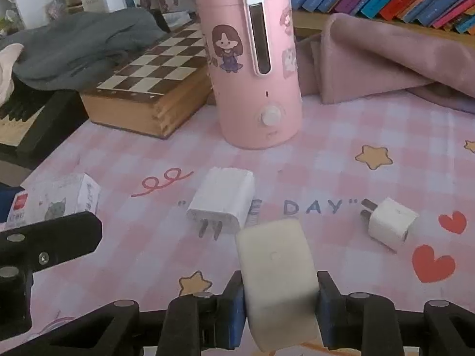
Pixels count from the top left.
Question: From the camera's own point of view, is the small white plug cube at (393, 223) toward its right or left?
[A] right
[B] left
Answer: A

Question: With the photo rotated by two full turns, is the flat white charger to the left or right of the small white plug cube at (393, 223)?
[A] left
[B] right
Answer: A

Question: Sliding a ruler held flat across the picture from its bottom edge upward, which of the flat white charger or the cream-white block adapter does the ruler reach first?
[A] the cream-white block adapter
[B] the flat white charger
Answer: A

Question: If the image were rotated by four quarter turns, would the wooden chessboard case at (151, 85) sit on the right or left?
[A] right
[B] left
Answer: B

